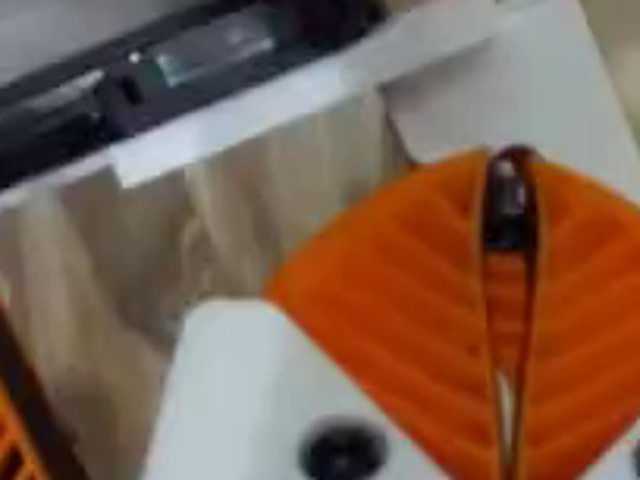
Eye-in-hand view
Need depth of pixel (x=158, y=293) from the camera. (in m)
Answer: 0.417
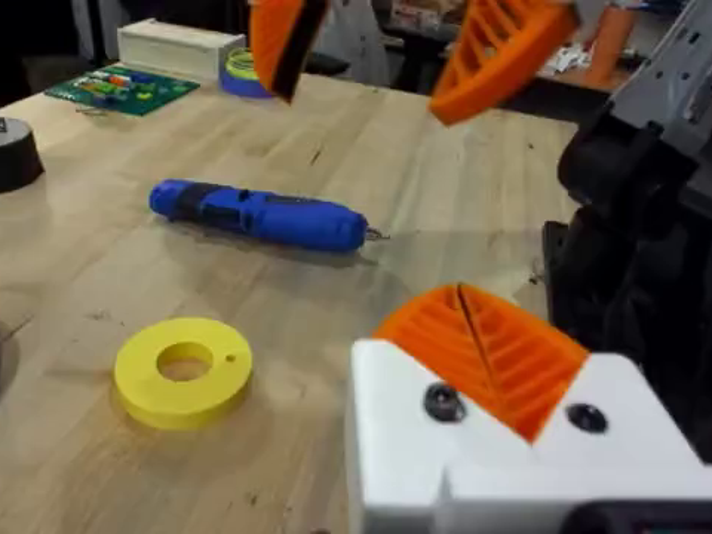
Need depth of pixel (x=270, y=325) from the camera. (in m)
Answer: 0.413
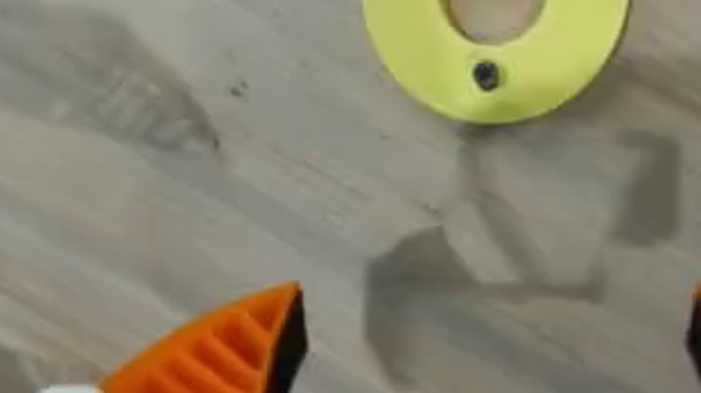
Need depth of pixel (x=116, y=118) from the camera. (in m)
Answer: 0.337
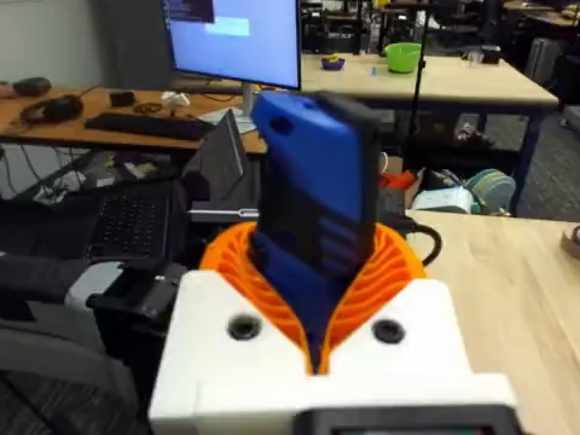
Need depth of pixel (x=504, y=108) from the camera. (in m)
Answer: 2.106
